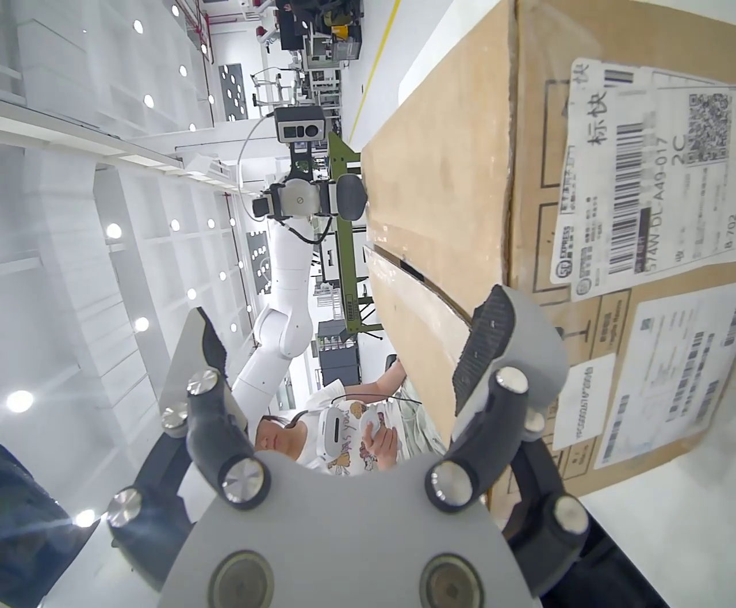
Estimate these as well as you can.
The extra depth of the spot at pixel column 191, row 225 over the spot at pixel column 347, row 444 is 4.9 m.
The spot at pixel column 164, row 172 has a depth from the camera of 5.1 m.
Of the spot at pixel column 182, row 121 and the spot at pixel column 138, row 154, the one with the larger depth is the spot at pixel column 182, row 121.
A straight line from the spot at pixel column 111, row 401 to the spot at pixel column 182, row 121 would be 5.3 m long.
The camera's distance to the spot at pixel column 80, row 200 comes out to 3.8 m.
Measured in 3D, the distance from the spot at pixel column 138, row 154 to the spot at pixel column 80, row 200 is 1.1 m.
From where the picture was taken, the spot at pixel column 111, row 401 is about 3.8 m away.
